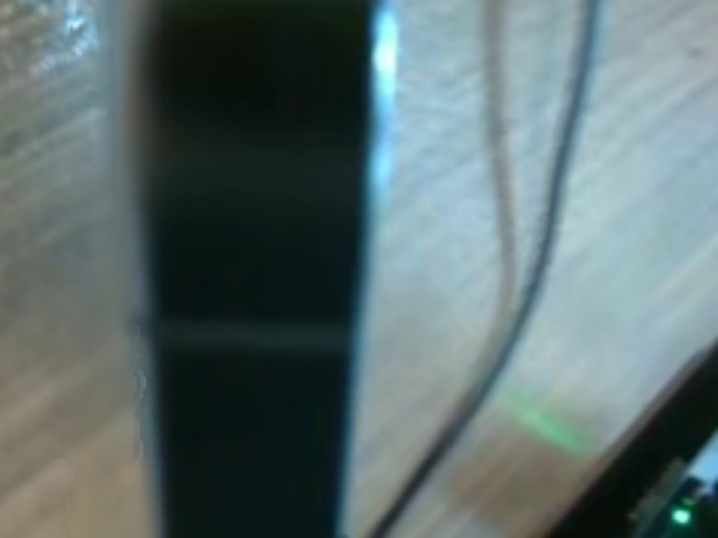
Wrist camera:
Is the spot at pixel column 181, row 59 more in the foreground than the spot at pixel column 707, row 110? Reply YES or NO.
YES.
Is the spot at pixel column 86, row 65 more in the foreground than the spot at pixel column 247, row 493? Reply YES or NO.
NO.
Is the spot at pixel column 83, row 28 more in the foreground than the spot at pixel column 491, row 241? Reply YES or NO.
YES.
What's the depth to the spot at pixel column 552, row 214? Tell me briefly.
29.2 cm.
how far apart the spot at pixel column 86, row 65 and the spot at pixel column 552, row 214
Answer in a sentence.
That's roughly 18.1 cm.
